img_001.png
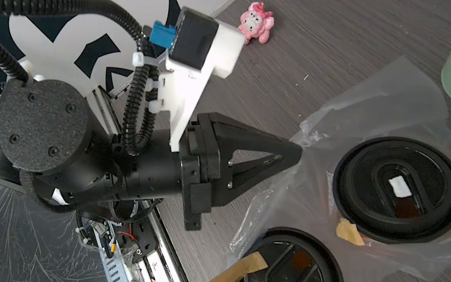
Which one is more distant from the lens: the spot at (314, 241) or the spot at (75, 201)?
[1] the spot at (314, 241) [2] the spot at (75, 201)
[1]
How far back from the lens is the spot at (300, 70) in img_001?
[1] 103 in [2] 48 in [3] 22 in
[3]
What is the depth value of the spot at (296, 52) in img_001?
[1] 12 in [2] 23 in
[2]
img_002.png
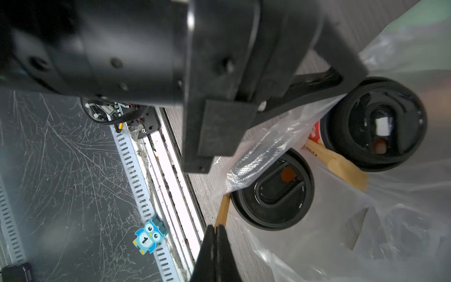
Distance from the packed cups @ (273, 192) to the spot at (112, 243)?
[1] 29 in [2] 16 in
[2]
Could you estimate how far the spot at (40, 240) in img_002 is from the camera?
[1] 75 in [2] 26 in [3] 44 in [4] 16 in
[4]
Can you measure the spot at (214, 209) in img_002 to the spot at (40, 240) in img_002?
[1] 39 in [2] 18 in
[2]
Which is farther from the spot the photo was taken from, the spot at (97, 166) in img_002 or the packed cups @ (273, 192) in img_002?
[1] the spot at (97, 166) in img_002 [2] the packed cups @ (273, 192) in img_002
[1]
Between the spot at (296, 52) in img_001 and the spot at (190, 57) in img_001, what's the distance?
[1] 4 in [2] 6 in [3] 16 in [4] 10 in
[3]
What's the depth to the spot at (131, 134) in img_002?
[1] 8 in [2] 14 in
[2]
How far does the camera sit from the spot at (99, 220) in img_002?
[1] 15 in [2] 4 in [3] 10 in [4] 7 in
[1]
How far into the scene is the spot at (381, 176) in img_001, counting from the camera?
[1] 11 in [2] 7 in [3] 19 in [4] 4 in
[1]
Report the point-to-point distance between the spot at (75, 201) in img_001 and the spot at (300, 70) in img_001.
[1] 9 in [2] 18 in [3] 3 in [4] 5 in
[2]
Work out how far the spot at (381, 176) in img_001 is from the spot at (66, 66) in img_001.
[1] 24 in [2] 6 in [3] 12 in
[1]
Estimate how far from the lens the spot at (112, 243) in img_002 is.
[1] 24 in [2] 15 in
[2]
